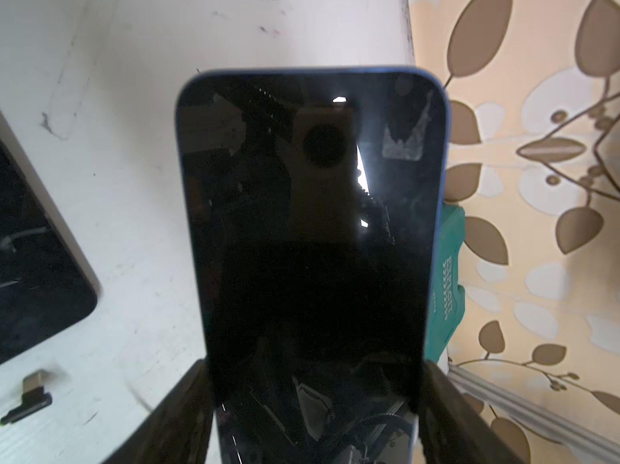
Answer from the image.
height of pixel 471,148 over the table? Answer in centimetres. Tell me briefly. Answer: Relative to the table, the height of pixel 471,148 is 6.6 cm.
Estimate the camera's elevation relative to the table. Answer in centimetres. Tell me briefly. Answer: The lens's height over the table is 22.1 cm.
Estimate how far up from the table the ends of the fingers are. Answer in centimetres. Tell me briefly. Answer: The fingertips are 16.0 cm off the table.
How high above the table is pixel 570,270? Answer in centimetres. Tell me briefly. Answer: Relative to the table, the height of pixel 570,270 is 20.9 cm.
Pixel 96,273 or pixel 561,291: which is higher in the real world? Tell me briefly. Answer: The one that's higher is pixel 561,291.
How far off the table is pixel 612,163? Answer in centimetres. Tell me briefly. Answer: Measured up from the table, pixel 612,163 is at 23.4 cm.
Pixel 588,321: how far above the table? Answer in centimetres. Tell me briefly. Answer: Measured up from the table, pixel 588,321 is at 24.1 cm.
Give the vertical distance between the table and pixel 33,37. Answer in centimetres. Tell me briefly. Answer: Pixel 33,37 is 0.0 cm above the table.
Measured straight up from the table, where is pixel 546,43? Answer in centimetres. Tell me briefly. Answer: Measured up from the table, pixel 546,43 is at 15.7 cm.
